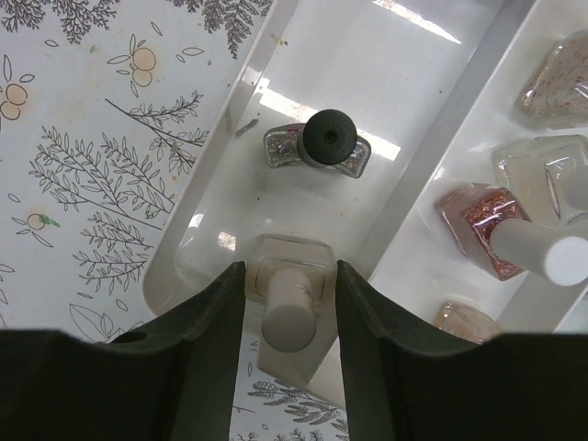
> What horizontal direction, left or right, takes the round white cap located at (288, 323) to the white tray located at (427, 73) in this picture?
right
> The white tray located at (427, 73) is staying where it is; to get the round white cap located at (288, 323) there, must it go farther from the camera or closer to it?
farther
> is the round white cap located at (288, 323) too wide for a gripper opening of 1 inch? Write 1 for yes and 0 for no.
0
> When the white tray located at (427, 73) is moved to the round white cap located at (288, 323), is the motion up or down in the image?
down
